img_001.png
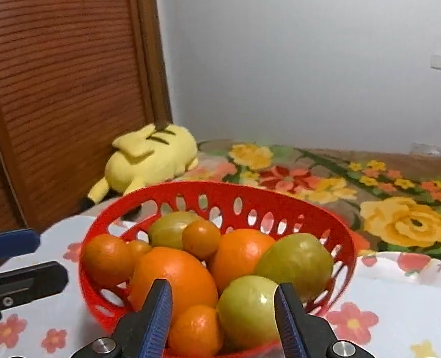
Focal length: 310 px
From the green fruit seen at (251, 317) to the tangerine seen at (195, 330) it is 4.3 cm.
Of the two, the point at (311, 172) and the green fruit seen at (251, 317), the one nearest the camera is the green fruit seen at (251, 317).
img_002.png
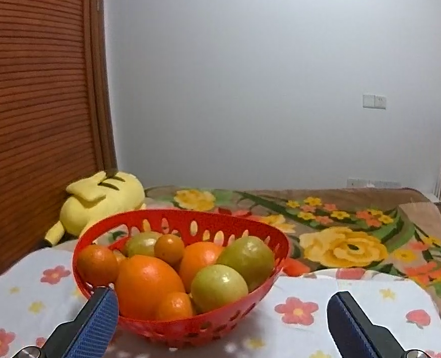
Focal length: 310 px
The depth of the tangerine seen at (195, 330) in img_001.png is 19.7 cm.
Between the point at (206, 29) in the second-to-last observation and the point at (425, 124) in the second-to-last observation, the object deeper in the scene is the point at (206, 29) in the second-to-last observation.
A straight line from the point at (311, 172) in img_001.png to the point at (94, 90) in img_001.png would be 87.4 cm long.
